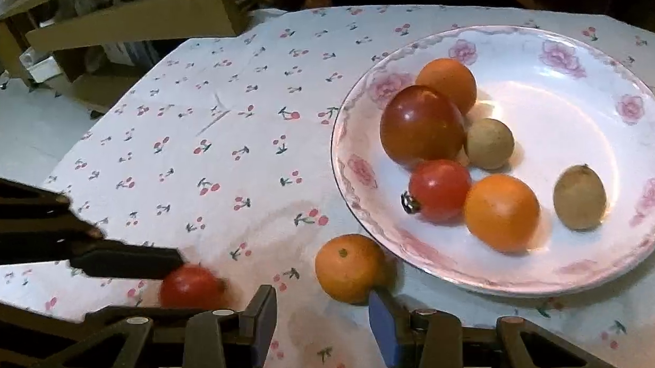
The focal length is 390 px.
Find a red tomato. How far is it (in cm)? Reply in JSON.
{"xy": [441, 184], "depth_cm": 16.6}
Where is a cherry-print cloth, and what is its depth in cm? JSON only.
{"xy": [210, 162], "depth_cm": 26.3}
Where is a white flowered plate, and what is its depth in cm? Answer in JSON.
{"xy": [570, 104], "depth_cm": 19.7}
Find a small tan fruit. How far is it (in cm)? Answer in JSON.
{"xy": [579, 196], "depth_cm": 14.4}
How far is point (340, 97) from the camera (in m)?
0.269
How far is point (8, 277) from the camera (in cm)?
24.1
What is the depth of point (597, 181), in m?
0.142
